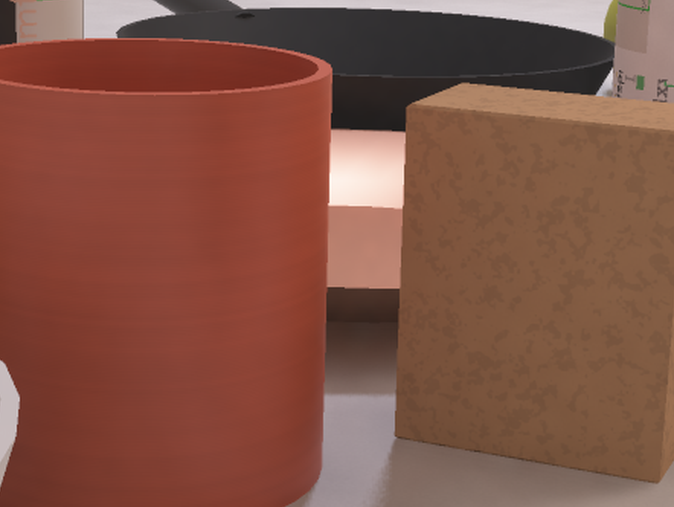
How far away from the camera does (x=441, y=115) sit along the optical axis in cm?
39.4

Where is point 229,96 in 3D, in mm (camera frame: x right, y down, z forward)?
(-22, -32, 341)

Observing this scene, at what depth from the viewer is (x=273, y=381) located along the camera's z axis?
14.37 inches

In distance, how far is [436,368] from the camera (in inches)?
16.11

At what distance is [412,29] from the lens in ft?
2.992

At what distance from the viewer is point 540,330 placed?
396mm

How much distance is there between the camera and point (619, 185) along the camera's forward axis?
380 millimetres

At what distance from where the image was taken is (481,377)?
405 mm

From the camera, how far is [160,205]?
0.342 meters

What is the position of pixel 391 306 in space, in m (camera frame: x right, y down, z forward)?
(0.016, 0.015, 0.490)

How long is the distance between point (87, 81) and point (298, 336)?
9.0 cm

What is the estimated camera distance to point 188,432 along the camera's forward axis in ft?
1.168

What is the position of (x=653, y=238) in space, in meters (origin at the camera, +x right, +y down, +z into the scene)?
(0.072, -0.003, 0.380)
